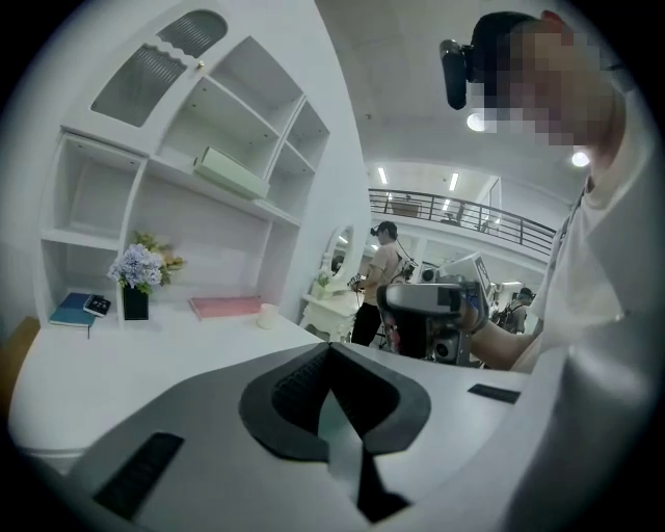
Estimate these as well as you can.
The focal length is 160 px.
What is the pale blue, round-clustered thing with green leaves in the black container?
A bunch of flowers
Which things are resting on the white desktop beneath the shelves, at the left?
A blue book, a small dark device, a vase of flowers, a flat pinkish-red item and a pale cup are on it.
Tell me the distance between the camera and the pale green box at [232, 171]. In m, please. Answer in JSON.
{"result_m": 0.38}
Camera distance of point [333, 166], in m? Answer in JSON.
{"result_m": 1.22}
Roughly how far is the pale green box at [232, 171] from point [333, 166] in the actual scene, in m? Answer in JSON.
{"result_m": 1.07}
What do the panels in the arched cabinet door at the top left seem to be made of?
Ribbed glass or clear plastic
